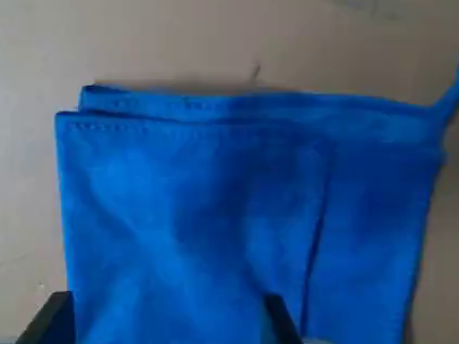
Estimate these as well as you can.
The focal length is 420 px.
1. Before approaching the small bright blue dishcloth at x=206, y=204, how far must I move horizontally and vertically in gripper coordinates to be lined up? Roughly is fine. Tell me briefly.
Go 1 centimeter to the right and 3 centimeters up.
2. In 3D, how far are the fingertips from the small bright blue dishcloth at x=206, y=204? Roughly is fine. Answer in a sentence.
The small bright blue dishcloth at x=206, y=204 sits 5 centimeters from the gripper's fingertips.
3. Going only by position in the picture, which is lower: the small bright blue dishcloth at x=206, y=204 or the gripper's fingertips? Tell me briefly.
In the picture, the gripper's fingertips appear lower than the small bright blue dishcloth at x=206, y=204.
